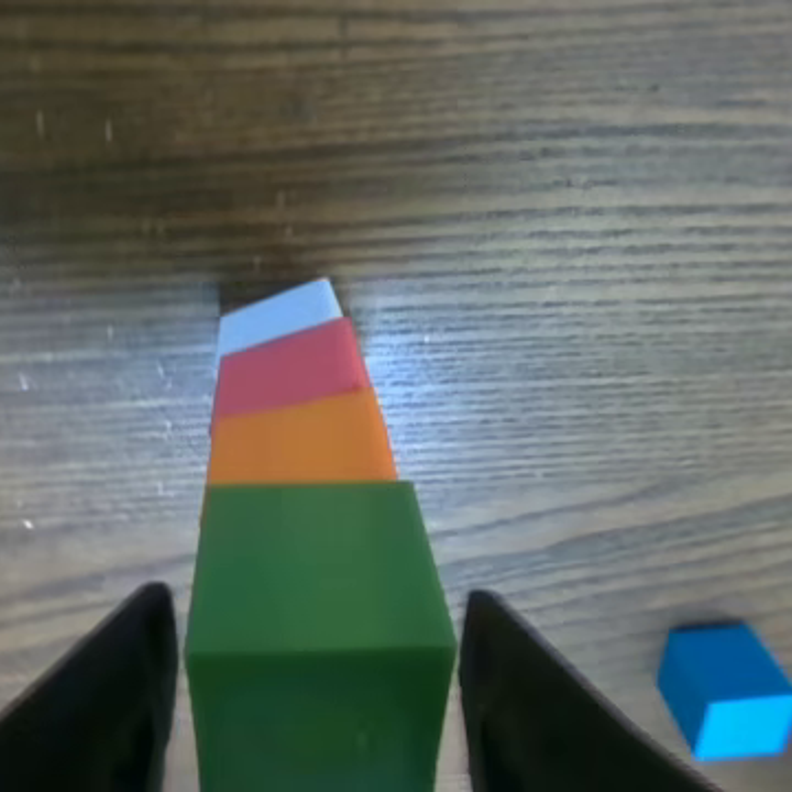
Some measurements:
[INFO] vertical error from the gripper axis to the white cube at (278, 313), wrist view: 2.0 cm up
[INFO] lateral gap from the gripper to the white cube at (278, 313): 0.9 cm left
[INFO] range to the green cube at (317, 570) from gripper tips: 2.4 cm
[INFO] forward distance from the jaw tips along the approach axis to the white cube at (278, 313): 6.6 cm
